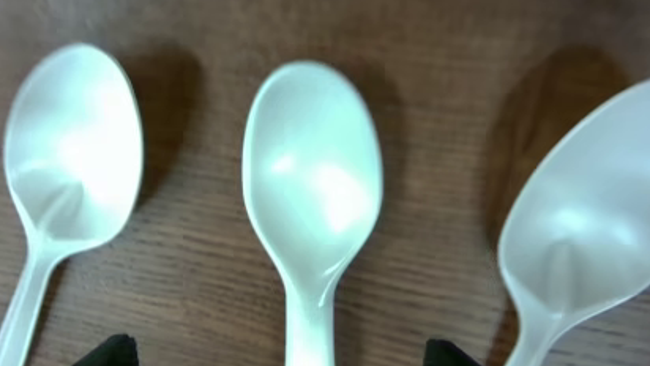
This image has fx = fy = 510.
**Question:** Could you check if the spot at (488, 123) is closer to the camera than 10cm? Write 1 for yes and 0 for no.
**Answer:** 0

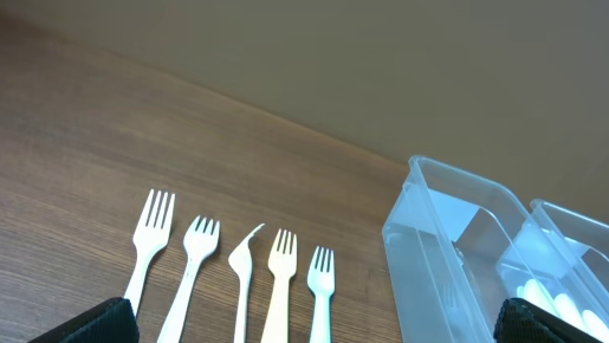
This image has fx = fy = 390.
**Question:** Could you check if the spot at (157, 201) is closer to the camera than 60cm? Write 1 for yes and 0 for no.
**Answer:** 1

